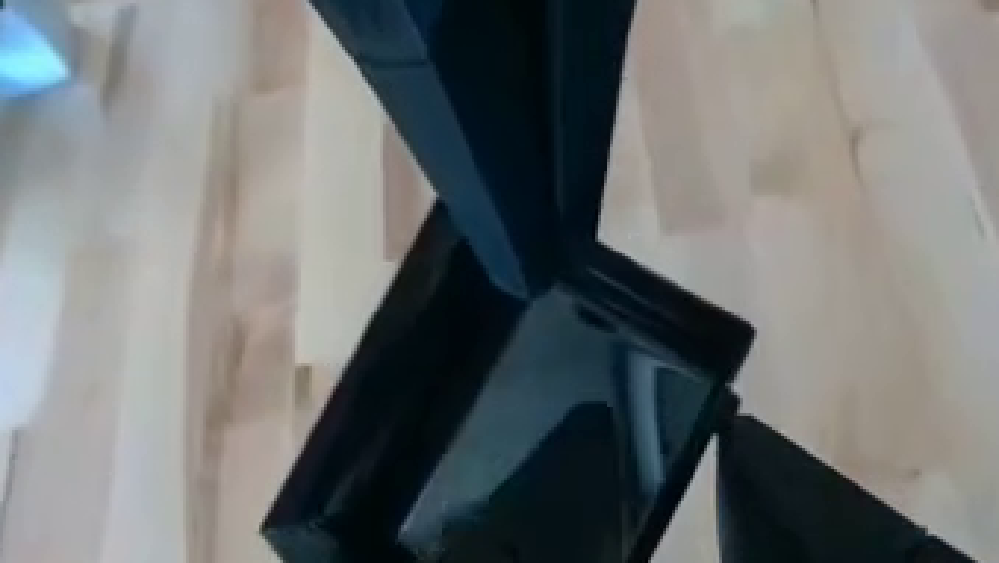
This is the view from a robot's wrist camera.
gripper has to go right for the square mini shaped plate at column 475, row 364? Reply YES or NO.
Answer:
NO
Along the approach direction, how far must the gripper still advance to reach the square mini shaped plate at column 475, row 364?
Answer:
2.1cm
